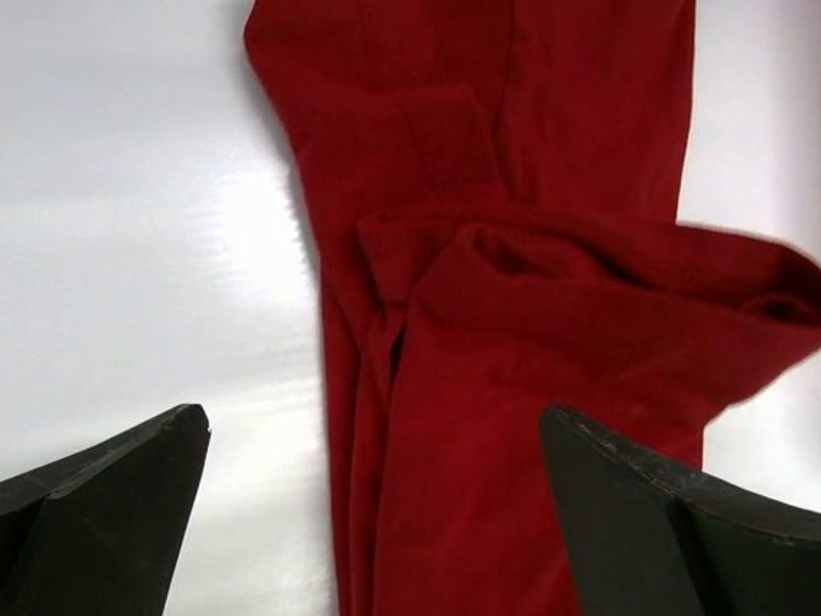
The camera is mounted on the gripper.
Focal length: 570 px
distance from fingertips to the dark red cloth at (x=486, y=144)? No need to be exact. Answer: 5 in
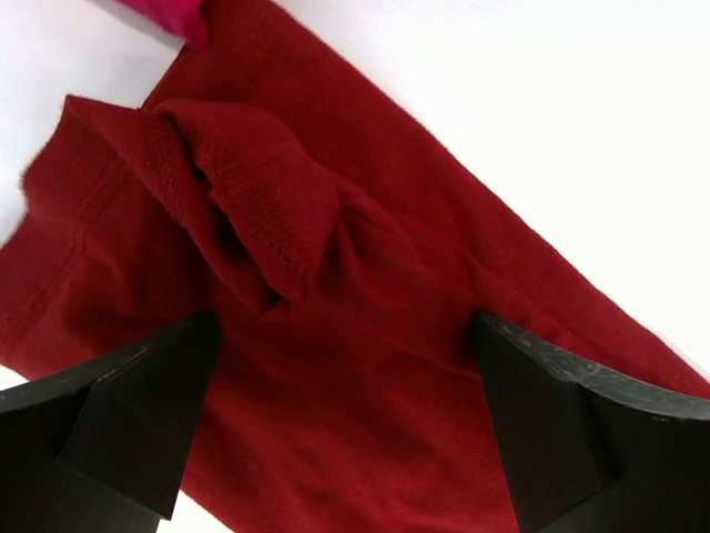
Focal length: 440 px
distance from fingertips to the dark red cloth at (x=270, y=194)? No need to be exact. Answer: 2 in
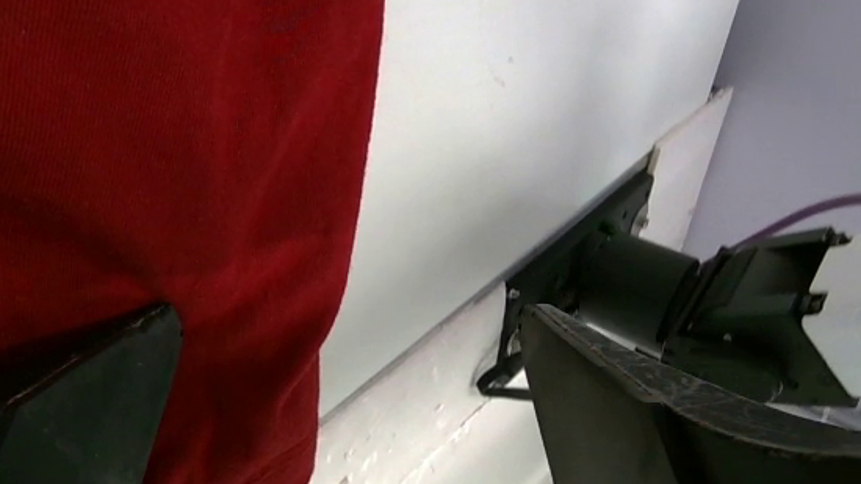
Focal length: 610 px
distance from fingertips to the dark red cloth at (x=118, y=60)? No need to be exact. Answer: 3 in
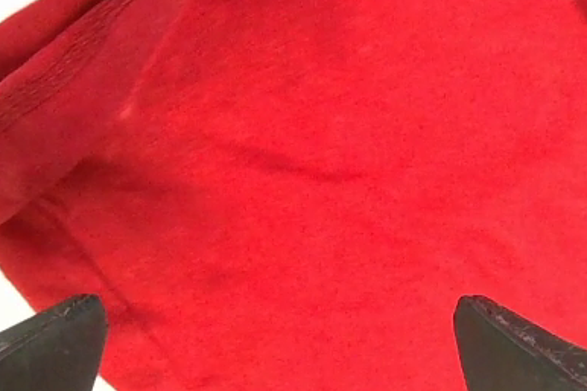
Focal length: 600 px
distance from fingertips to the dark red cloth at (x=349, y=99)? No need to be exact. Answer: 3 in
